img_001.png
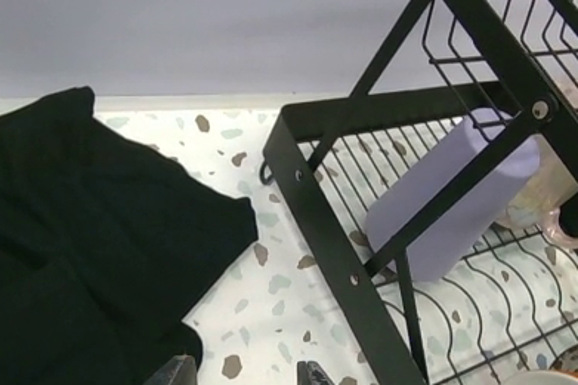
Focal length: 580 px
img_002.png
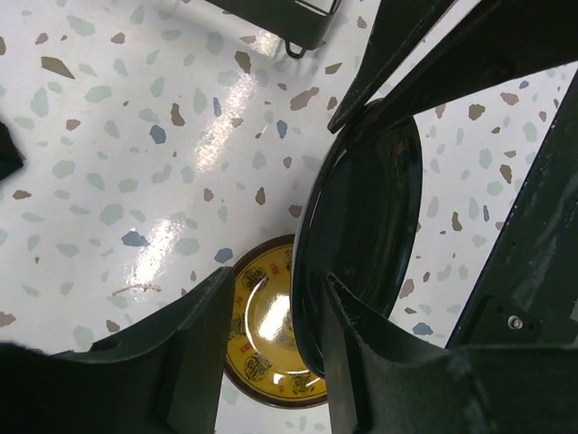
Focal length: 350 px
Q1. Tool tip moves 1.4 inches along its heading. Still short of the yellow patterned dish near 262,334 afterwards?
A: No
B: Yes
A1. B

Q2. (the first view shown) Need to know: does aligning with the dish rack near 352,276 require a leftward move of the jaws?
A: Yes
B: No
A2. B

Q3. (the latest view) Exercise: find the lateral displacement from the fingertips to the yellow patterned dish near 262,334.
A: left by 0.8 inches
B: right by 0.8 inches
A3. A

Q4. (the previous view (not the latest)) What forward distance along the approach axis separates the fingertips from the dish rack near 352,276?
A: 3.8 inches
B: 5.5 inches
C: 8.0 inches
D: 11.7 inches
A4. C

